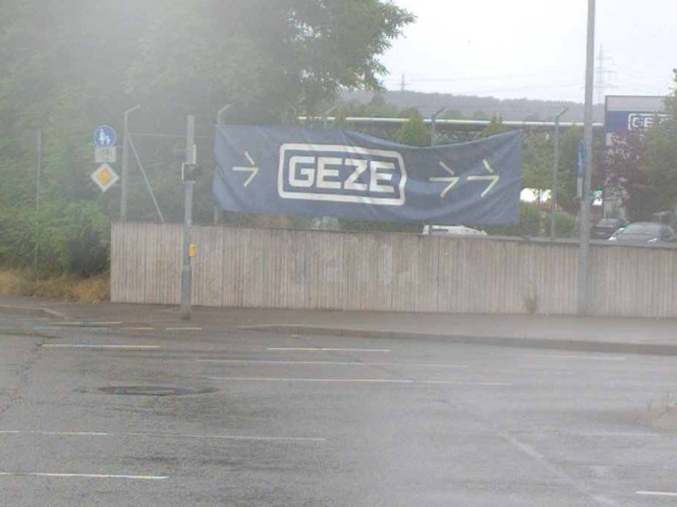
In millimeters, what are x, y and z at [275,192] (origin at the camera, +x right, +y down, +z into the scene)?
(-1099, -1057, 44731)

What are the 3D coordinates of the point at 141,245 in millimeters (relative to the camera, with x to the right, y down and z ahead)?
(-3600, -143, 46950)

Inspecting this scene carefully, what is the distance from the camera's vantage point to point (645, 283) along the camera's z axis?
39.1 m

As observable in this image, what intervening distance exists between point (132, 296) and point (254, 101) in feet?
16.2

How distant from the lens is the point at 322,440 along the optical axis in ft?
60.1

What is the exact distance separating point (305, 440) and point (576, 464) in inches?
99.5

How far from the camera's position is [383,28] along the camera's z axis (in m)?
49.3

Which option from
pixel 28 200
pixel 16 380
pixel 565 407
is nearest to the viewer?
pixel 565 407

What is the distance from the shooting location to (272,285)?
146 ft

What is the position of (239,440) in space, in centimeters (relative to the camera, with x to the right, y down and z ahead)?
(-71, 133, 1828)

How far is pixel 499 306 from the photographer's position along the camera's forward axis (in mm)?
41062

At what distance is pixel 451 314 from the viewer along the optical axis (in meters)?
40.7

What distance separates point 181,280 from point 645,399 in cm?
2424

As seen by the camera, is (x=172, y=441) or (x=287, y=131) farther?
(x=287, y=131)

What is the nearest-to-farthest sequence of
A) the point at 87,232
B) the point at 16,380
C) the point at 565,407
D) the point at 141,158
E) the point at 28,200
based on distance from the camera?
the point at 565,407, the point at 16,380, the point at 141,158, the point at 87,232, the point at 28,200

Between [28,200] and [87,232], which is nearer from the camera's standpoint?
[87,232]

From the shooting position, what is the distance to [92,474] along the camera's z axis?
15562 mm

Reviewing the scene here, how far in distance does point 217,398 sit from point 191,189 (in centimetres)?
2656

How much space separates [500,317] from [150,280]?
32.5ft

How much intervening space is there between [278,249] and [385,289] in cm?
265

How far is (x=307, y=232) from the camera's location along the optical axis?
44.1m

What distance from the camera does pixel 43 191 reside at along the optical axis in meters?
60.8

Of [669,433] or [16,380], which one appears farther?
[16,380]
